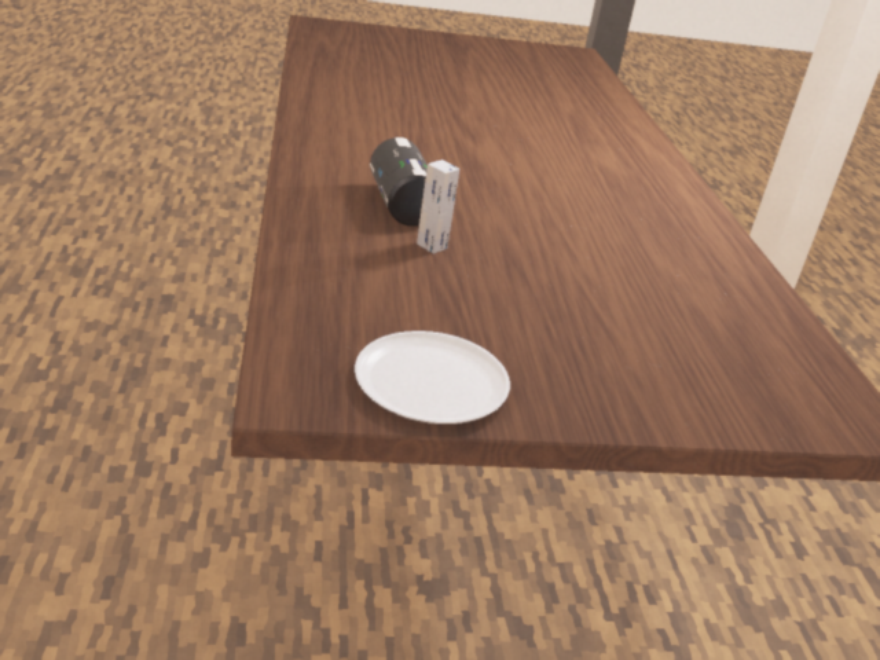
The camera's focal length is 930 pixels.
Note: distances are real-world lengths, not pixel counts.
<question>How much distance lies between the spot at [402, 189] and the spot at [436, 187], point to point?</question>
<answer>6.7 centimeters</answer>
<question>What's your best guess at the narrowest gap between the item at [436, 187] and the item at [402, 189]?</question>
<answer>3.0 centimeters</answer>
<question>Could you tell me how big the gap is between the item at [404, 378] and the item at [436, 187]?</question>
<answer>18.2 centimeters</answer>
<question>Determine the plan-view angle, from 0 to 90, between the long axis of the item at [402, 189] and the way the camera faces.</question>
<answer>19°</answer>
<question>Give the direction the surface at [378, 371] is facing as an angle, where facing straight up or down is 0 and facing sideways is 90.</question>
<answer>1°</answer>
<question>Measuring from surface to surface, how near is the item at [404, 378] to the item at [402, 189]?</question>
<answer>24.0 centimeters</answer>
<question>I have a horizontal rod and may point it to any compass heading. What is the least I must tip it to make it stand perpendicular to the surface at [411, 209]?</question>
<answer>0°</answer>
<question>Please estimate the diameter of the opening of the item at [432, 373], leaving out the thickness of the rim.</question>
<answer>13.5 centimeters</answer>
